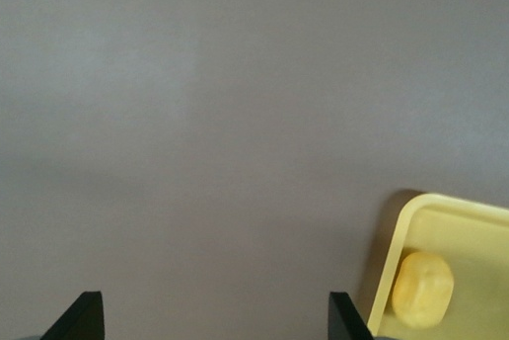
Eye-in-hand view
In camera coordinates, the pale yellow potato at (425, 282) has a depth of 43.9 centimetres.
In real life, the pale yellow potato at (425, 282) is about 9.3 centimetres long.
